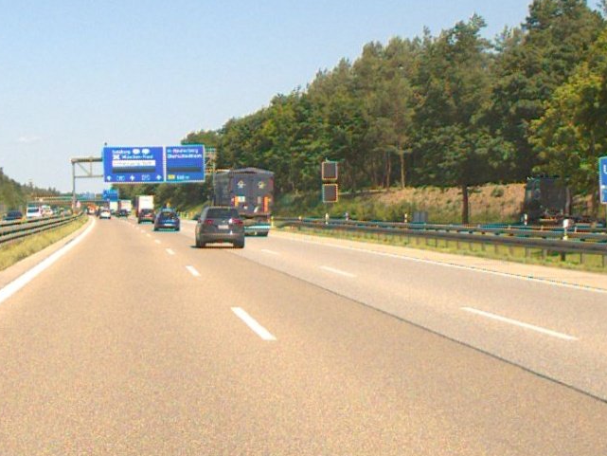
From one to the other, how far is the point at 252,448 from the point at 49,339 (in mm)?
7980

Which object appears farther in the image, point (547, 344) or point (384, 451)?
point (547, 344)

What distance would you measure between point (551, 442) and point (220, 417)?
95.4 inches

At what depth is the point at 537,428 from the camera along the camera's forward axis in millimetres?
10893

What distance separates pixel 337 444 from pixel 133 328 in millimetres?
9330

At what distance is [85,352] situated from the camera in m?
16.0

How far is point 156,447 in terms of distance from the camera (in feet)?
31.9

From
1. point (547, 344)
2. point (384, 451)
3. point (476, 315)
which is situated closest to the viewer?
point (384, 451)

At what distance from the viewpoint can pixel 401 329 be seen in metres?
19.4

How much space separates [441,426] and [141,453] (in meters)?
2.48

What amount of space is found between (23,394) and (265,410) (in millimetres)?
2111

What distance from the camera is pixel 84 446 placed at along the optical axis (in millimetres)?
9703

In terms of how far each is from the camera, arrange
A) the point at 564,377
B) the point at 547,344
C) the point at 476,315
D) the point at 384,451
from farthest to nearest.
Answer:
the point at 476,315, the point at 547,344, the point at 564,377, the point at 384,451

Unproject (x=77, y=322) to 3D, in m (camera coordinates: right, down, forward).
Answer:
(-2.95, 1.18, 19.79)

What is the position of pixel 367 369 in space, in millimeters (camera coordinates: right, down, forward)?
(607, 1282, 14699)

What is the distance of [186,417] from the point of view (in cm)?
1110

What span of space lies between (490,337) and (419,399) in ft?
21.0

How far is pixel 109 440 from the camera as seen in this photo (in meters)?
10.0

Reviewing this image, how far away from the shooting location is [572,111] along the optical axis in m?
62.9

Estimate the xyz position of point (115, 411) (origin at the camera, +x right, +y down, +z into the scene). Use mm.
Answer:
(-1405, 1306, 11331)

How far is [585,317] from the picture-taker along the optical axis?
72.7 ft

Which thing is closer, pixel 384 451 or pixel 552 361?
pixel 384 451
